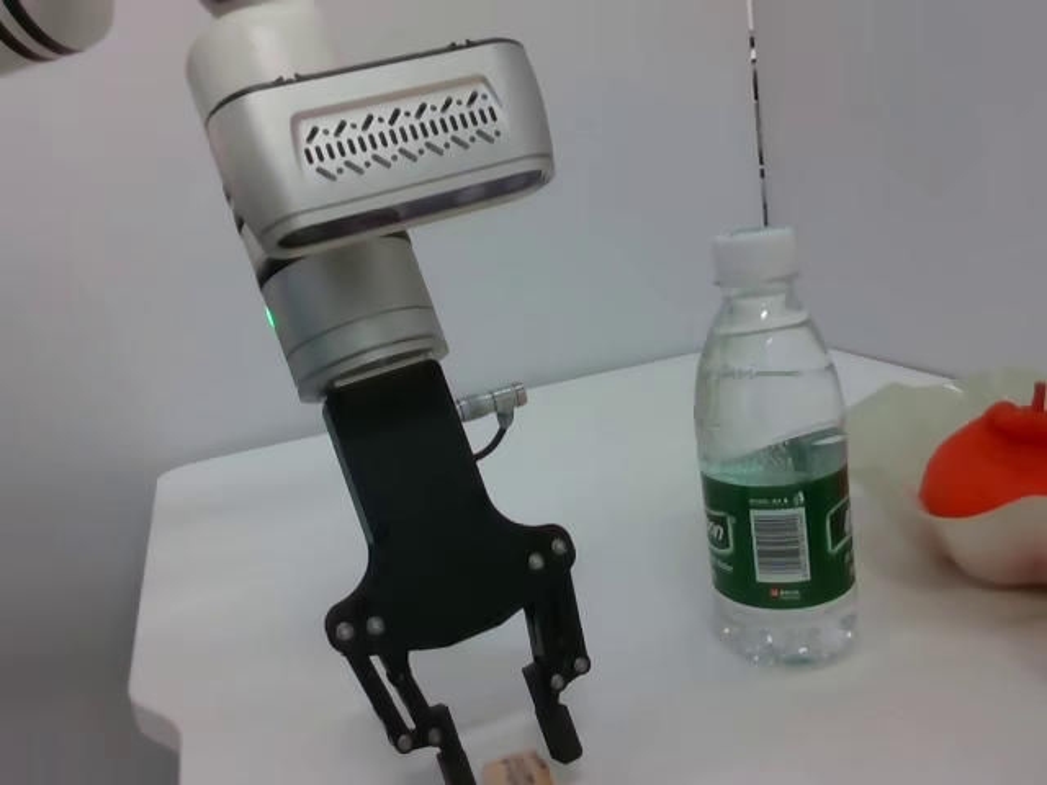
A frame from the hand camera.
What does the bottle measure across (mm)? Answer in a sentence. The bottle has a width of 58 millimeters.
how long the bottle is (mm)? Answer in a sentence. In the real world, the longest dimension of the bottle is about 176 millimeters.
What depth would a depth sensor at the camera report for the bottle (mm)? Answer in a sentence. Seen from the camera, the bottle lies at a depth of 390 millimeters.
